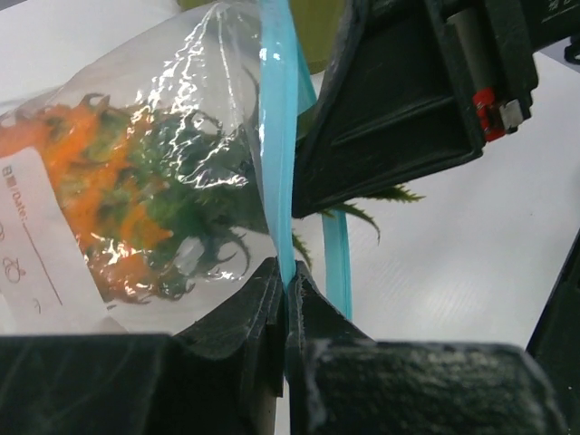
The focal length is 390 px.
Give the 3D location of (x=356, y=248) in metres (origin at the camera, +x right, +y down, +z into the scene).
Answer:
(0.064, 0.030, 0.375)

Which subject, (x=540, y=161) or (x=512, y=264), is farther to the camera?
(x=540, y=161)

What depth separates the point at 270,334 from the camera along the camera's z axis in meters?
0.09

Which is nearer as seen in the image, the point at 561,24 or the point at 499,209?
the point at 561,24

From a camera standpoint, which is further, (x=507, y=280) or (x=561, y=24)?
(x=507, y=280)

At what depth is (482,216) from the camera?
41.1 centimetres

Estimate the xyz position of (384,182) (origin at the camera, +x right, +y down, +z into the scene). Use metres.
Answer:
(0.037, -0.014, 0.154)

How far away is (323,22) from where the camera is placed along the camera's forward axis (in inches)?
16.71

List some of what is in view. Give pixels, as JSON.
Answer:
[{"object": "zipper", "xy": [278, 137]}, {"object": "pineapple", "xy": [92, 180]}]

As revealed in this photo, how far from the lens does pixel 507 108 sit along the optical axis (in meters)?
0.14

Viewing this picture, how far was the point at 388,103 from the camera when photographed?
0.482ft

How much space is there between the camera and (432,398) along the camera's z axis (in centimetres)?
3.0

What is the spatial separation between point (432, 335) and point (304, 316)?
289 millimetres

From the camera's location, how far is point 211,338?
0.250 feet

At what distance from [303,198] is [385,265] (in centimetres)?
22.5

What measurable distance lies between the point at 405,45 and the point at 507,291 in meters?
0.31

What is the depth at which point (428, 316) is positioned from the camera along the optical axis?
347 millimetres

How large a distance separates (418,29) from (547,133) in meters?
0.45
